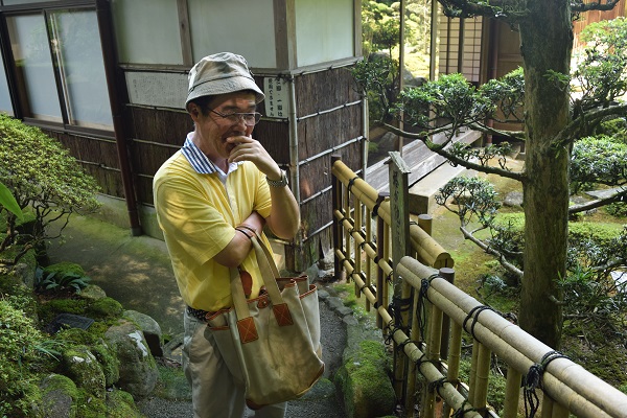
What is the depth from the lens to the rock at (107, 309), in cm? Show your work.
Edges: (87, 312), (121, 305)
True span across the view ~ 36.3 cm
Apparent span = sqrt((121 - 87)**2 + (312 - 305)**2) = 35 px
Focal length ~ 530 px
Depth = focal length * true span / apparent span = 530 * 36.3 / 35 = 549.7 cm
